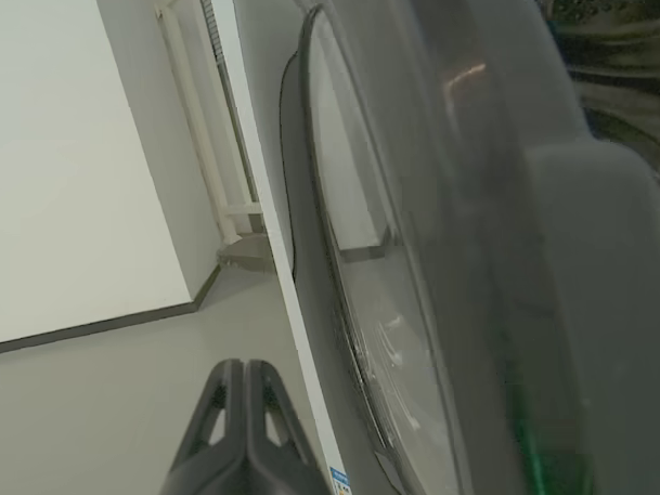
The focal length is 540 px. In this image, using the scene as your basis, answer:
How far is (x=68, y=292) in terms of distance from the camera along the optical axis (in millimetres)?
1540

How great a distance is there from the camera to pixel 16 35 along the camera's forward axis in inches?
51.28

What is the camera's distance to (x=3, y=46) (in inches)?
51.53

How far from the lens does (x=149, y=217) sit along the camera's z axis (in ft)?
4.892

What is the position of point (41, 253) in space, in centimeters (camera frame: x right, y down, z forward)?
(-87.1, 1.6, 149.0)

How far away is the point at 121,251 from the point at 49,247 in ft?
0.741

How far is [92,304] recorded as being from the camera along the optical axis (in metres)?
1.560

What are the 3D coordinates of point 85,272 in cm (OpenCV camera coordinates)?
(-74.7, 7.4, 152.7)

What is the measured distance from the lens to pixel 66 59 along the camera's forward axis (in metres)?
1.333

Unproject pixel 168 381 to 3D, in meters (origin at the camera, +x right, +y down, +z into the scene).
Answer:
(-0.378, 0.319, 1.195)

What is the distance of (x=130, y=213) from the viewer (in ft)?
4.865

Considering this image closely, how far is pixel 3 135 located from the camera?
4.532ft

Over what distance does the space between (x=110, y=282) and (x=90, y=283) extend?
6.2 centimetres

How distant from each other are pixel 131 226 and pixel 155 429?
0.685 meters

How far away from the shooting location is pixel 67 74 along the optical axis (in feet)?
4.415

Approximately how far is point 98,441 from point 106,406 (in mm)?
146
